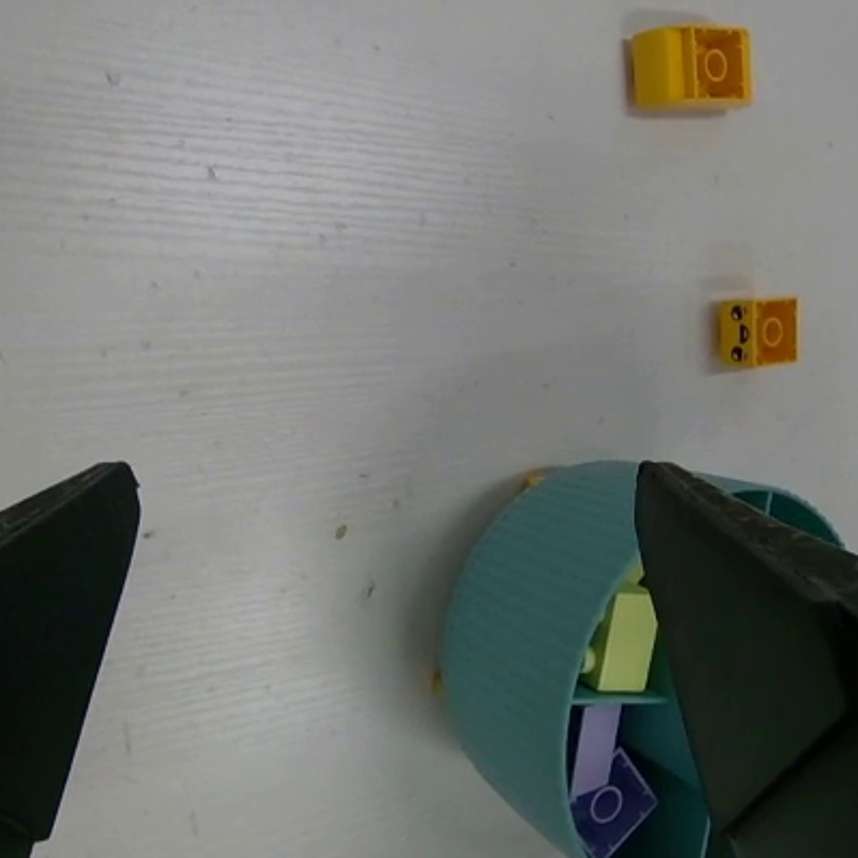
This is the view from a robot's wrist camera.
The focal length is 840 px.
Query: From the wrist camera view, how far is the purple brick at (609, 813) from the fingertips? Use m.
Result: 0.209m
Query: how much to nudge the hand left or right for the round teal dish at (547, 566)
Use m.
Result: Right by 0.051m
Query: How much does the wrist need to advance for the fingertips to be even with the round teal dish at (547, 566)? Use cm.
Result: 4.9cm
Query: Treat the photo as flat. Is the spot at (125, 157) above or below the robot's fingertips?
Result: Above
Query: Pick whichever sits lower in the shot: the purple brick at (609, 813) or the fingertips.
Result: The purple brick at (609, 813)
